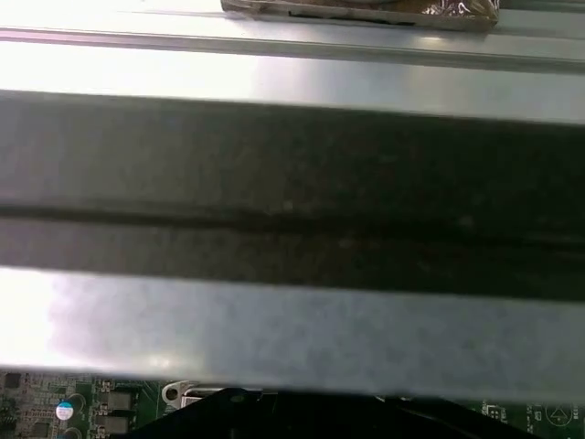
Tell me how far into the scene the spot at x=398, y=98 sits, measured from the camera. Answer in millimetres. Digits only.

208

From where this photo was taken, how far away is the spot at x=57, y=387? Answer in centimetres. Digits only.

16.6

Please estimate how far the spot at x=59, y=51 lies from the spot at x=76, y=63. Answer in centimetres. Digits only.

1.2

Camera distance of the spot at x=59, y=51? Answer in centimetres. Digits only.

21.0

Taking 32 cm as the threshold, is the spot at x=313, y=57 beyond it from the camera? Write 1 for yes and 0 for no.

0

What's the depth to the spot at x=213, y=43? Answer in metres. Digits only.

0.211

